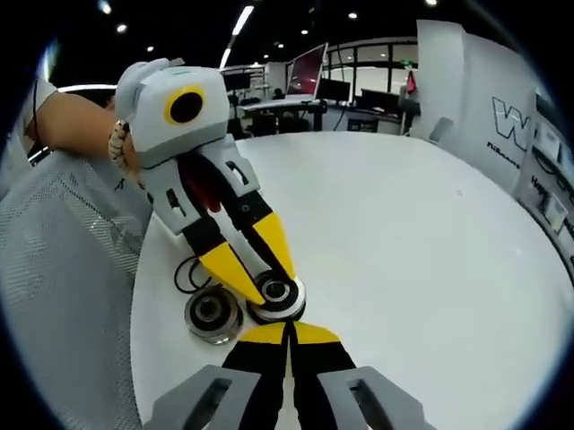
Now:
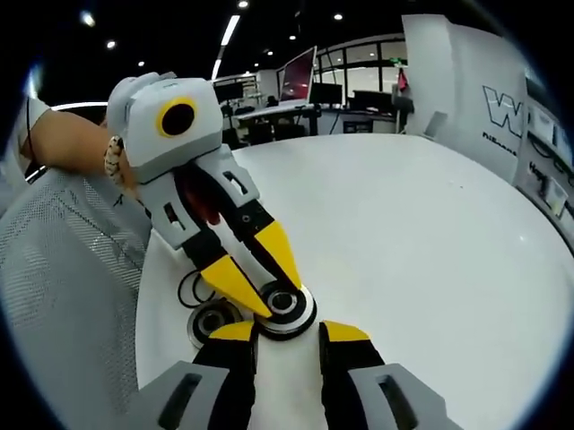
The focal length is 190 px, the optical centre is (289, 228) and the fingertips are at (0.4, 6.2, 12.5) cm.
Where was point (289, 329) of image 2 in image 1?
[281, 317]
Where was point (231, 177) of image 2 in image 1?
[233, 167]
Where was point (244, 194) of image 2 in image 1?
[245, 185]
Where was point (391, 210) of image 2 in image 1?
[389, 210]
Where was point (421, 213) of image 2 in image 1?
[419, 216]
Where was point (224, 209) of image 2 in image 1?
[225, 197]
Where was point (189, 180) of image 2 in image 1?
[192, 167]
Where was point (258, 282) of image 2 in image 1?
[254, 271]
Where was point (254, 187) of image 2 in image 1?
[255, 178]
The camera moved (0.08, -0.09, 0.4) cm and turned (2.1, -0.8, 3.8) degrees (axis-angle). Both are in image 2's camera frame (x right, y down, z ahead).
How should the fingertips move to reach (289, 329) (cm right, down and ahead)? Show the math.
Same point in image 1: (281, 317)
Lens distortion: small
With the camera's turn undone = (281, 317) rotated by (-2.1, 0.8, -3.8) degrees = (290, 326)
Disparity in y = 326 - 329 = -3 px, too small to triangulate
Estimated depth ≈ 10.7 cm
Right of the camera ≈ 0.0 cm
Down from the camera ≈ 6.4 cm
Offset = (right, down, depth) - fingertips = (0.0, 6.4, 10.7) - (0.4, 6.2, 12.5) = (-0.4, 0.2, -1.8) cm
Would the fingertips close on that exact spot? yes
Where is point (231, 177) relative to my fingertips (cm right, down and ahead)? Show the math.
Same point in image 1: (233, 167)
Lens distortion: small
With the camera's turn undone = (233, 167) rotated by (-2.1, 0.8, -3.8) degrees = (233, 179)
Disparity in x = 233 - 231 = 2 px, too small to triangulate
Estimated depth ≈ 13.6 cm
Right of the camera ≈ -4.3 cm
Down from the camera ≈ -3.9 cm
Offset = (right, down, depth) - fingertips = (-4.3, -3.9, 13.6) - (0.4, 6.2, 12.5) = (-4.7, -10.1, 1.1) cm
Would the fingertips close on that exact spot? no
